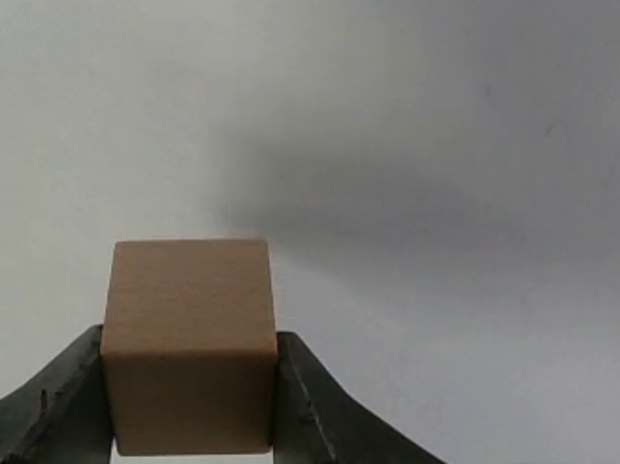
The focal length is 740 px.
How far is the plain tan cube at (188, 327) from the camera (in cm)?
14.3
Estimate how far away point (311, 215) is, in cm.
18.8
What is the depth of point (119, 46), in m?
0.165
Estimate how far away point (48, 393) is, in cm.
10.5
